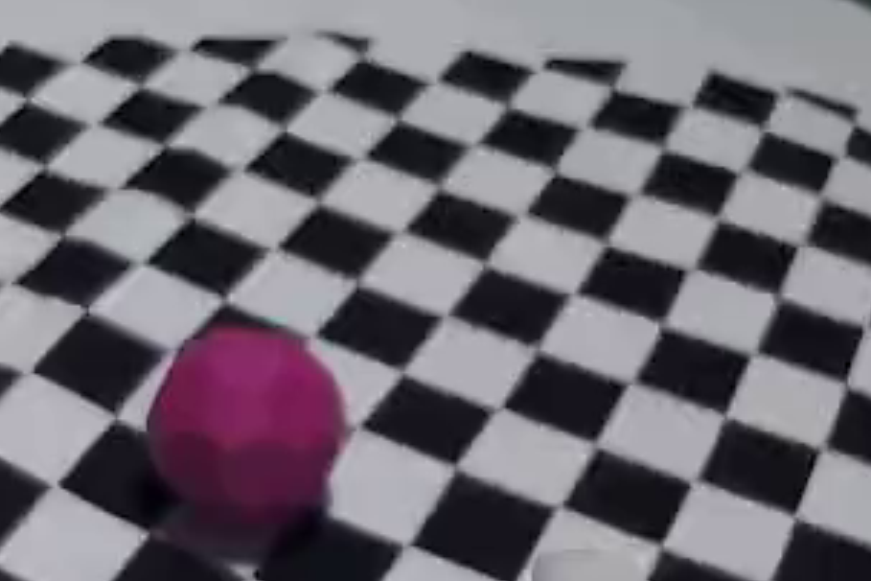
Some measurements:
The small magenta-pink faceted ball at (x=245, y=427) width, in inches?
1.2 inches

